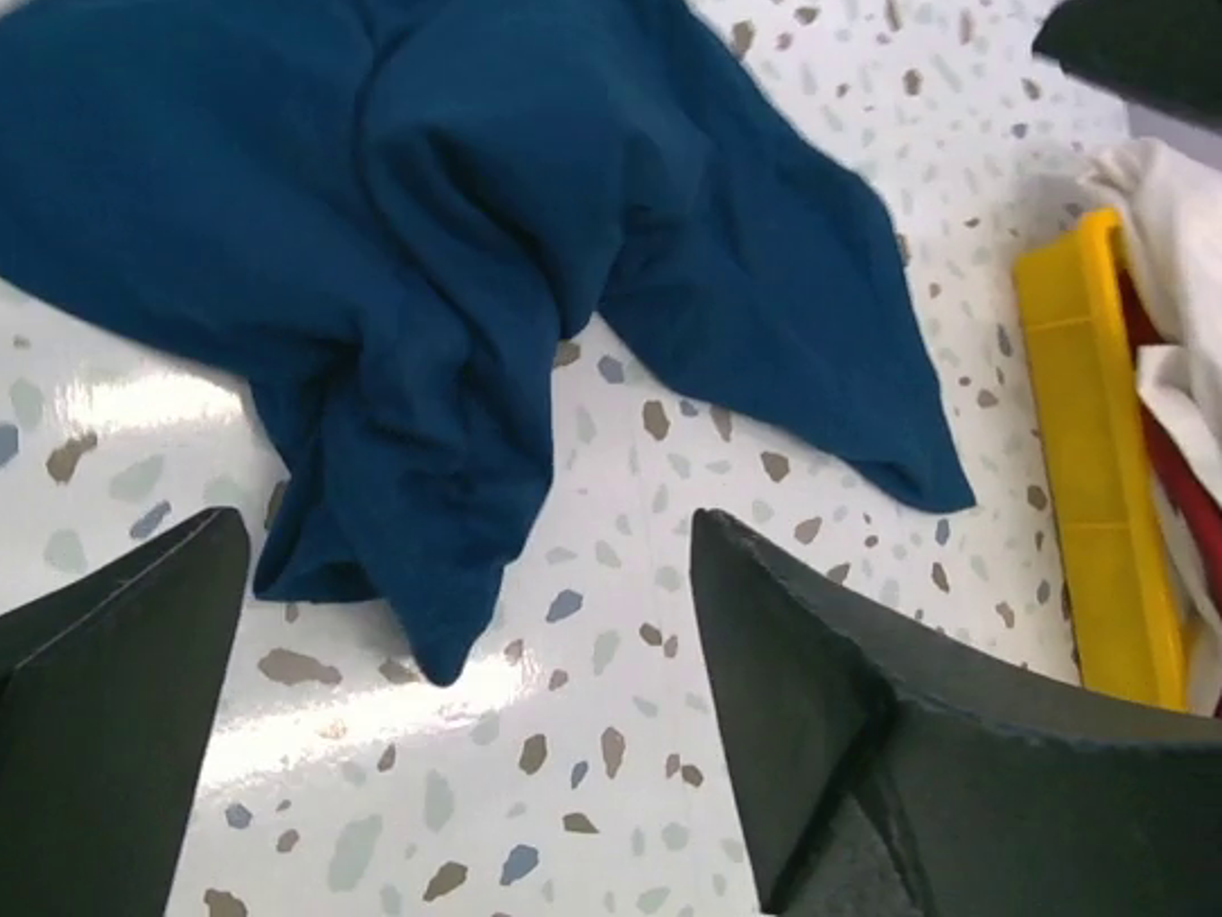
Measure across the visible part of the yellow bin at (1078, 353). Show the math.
Actual size ≈ 5.9 cm
Opposite edges: (1049, 473), (1145, 458)
Apparent size = √((1145 - 1049)² + (473 - 458)²) = 97 px
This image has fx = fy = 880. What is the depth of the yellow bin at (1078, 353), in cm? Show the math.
Distance from the camera = focal length · actual size / apparent size = 880 · 5.9 / 97 = 53.5 cm
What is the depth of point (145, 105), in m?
0.30
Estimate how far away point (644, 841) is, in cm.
37.9
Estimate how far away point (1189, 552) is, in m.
0.47
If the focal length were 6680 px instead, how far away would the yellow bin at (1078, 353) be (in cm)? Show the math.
Distance from the camera = focal length · actual size / apparent size = 6680 · 5.9 / 97 = 406.3 cm
